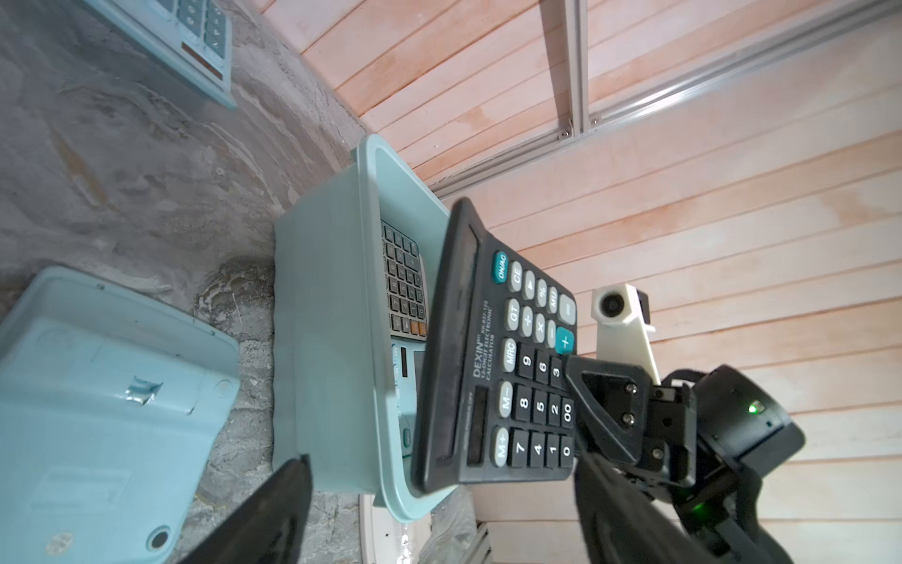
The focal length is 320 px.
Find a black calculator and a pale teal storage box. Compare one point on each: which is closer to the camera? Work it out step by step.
Black calculator: at (496, 414), depth ~ 16.1 cm
Pale teal storage box: at (336, 394), depth ~ 23.4 cm
Depths: 16.1 < 23.4
Closer: black calculator
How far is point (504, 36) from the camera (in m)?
0.509
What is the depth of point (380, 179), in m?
0.314
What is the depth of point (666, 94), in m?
0.623
